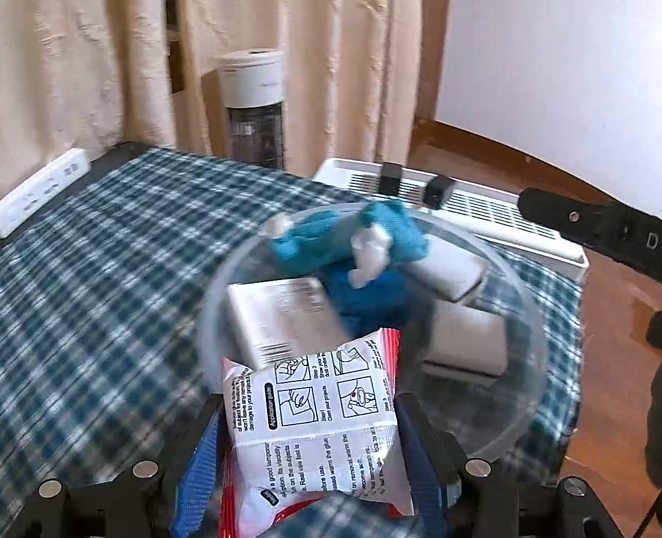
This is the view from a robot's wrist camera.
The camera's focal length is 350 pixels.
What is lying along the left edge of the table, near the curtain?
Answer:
It is a long white power strip.
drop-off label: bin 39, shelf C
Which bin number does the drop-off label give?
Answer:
Bin 39
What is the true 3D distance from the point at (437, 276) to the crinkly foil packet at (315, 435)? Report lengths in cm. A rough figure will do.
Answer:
about 17 cm
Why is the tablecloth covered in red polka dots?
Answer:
It isn't; it's dark blue-green and white plaid.
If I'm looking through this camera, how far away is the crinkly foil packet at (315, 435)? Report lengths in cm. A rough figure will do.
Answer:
about 9 cm
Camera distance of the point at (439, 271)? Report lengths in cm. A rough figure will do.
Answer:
about 24 cm
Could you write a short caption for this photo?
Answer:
A robotic gripper holds a small printed packet above a clear round bowl of assorted items.
